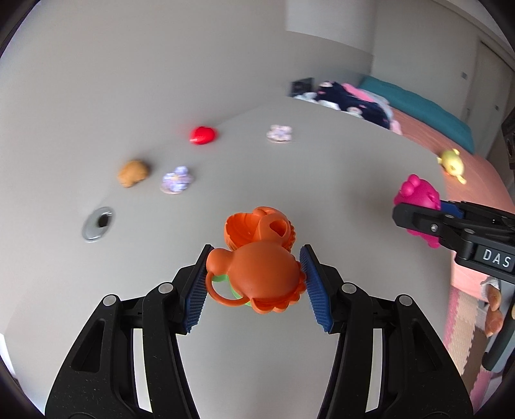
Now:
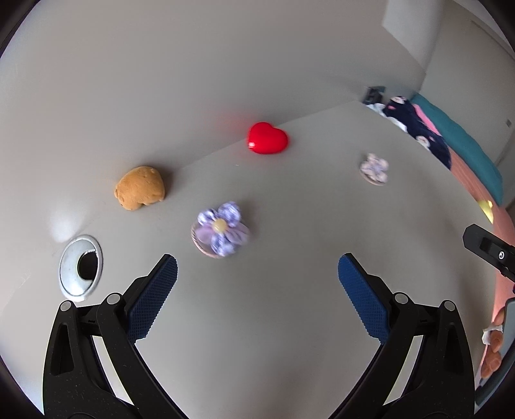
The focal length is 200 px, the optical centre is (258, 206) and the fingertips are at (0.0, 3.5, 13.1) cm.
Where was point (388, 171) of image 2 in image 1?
[292, 133]
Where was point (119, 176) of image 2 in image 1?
[121, 168]
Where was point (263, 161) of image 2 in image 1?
[200, 148]
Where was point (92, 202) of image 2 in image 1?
[106, 184]
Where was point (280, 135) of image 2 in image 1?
[208, 130]
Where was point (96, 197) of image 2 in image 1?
[108, 181]
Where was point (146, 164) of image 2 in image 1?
[135, 159]
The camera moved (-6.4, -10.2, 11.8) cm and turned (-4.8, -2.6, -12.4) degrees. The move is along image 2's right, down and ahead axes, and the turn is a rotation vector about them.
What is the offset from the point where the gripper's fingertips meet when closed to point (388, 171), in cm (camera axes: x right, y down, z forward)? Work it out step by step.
Same point in image 1: (292, 133)
Lens distortion: too large to triangulate
Depth by eye ≈ 23.9 cm
Right of the camera ≈ 18.6 cm
Down from the camera ≈ -5.0 cm
From the fingertips = (right, down, depth) - fingertips = (18.6, -5.0, 23.9) - (0.0, 3.5, 13.1) = (18.6, -8.5, 10.8) cm
Is that point where the fingertips would close? no
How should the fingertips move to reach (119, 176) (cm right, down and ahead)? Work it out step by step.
Same point in image 1: (121, 168)
Lens distortion: too large to triangulate
Depth by eye ≈ 14.6 cm
Right of the camera ≈ -12.5 cm
Down from the camera ≈ -2.6 cm
From the fingertips = (right, down, depth) - fingertips = (-12.5, -2.6, 14.6) - (0.0, 3.5, 13.1) = (-12.5, -6.1, 1.5) cm
Is that point where the fingertips would close? no
